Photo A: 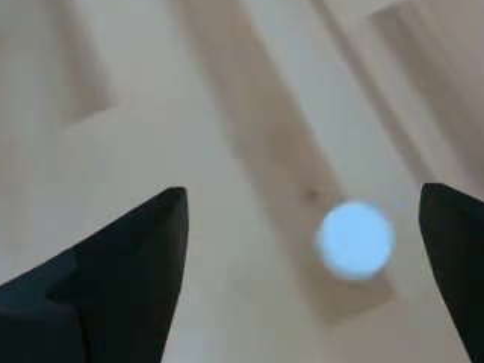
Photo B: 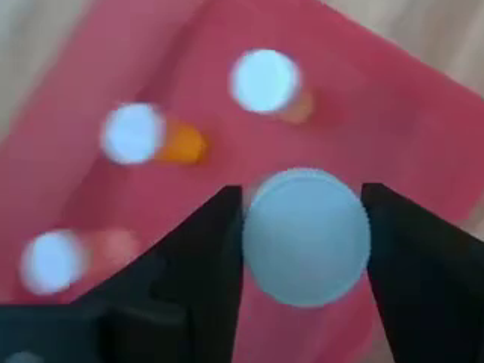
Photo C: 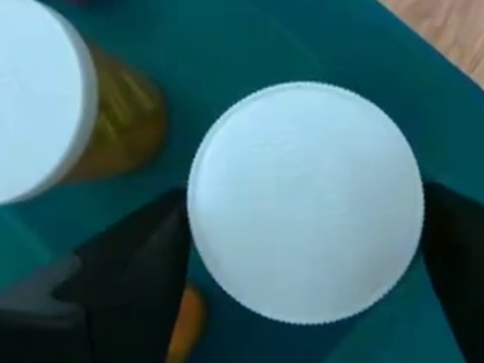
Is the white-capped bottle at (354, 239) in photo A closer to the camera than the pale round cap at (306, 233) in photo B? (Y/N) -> N
